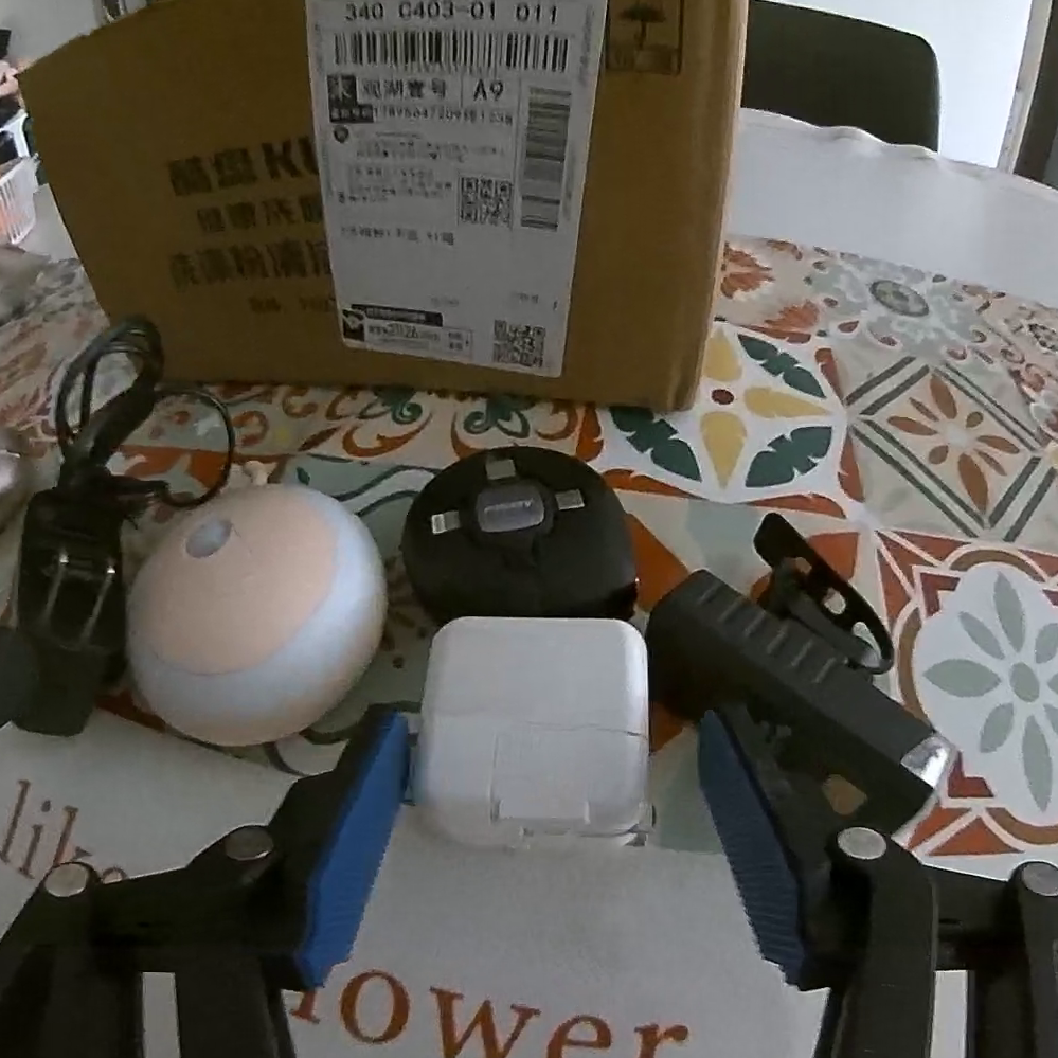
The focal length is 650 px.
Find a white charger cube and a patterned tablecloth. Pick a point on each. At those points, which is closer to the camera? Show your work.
White charger cube: pixel (532, 732), depth ~ 11.4 cm
Patterned tablecloth: pixel (1020, 412), depth ~ 21.6 cm
Compare the depths: 11.4 < 21.6
Answer: white charger cube
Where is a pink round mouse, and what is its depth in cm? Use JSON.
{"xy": [252, 626], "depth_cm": 13.0}
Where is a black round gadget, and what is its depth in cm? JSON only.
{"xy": [513, 523], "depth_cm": 15.0}
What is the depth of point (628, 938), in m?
0.117
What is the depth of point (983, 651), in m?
0.153
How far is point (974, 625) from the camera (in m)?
0.158
